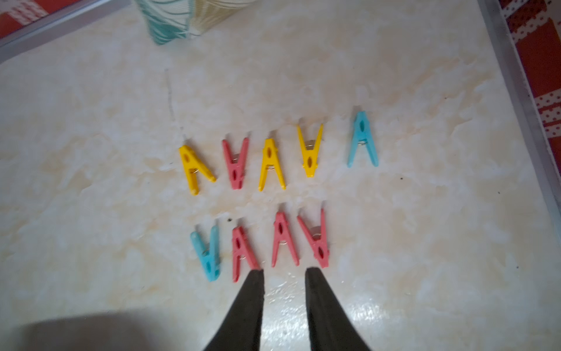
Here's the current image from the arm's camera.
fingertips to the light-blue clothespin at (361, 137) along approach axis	138 mm
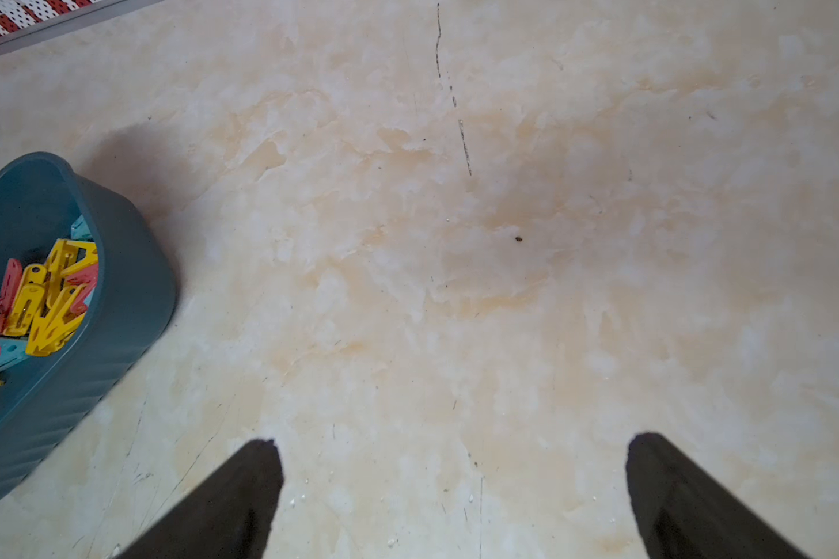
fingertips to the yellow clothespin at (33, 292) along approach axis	197 mm
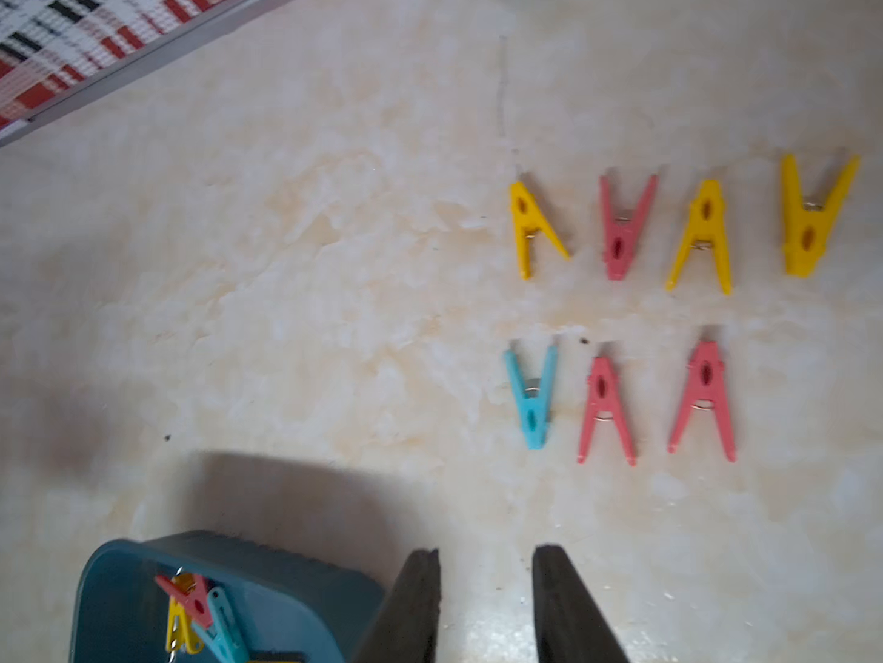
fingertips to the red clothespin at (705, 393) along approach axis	110 mm
